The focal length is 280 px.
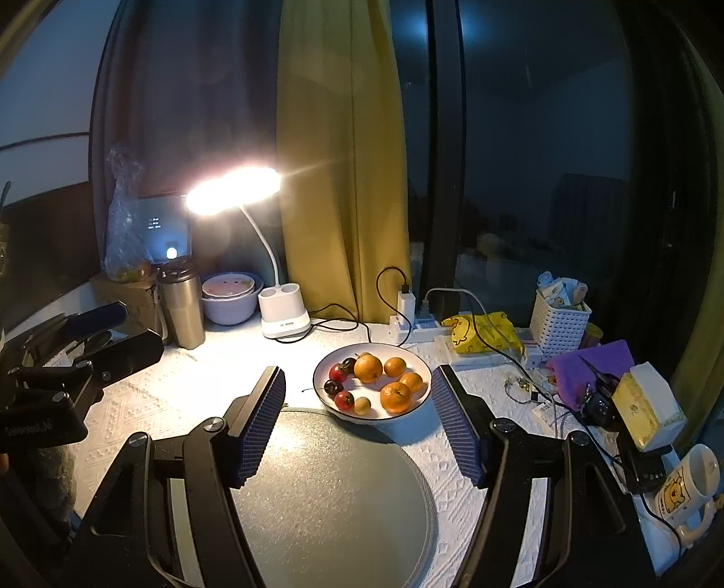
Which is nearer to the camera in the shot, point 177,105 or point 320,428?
point 320,428

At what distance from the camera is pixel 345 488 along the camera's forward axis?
0.842ft

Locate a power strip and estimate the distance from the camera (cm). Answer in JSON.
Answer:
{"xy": [419, 325], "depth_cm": 54.7}

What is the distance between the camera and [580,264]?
58.1 cm

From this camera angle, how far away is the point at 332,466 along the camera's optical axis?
0.285 metres

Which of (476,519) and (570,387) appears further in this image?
(570,387)

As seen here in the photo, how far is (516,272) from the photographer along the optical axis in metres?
0.603

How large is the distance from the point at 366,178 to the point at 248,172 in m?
0.209

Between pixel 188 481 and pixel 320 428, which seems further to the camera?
pixel 320 428

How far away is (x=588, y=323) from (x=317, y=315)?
599 mm

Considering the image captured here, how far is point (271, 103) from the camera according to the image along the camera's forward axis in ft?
1.451

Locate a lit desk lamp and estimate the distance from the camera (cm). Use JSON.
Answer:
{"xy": [283, 316], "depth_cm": 57.4}

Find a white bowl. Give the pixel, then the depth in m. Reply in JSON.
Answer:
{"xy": [419, 362], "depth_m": 0.440}

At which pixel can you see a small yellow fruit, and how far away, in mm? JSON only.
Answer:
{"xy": [362, 405], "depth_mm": 355}

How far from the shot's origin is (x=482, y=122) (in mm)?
459

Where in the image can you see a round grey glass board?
(331, 493)

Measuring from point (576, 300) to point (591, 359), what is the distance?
117mm

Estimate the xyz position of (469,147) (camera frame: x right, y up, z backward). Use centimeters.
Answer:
(22.9, 30.7, -48.5)

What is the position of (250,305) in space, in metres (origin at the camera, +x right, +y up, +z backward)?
(-0.229, -0.019, -0.561)

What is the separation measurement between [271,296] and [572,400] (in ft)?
1.897

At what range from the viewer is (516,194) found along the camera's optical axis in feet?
1.713

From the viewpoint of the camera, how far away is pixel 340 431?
0.336 metres
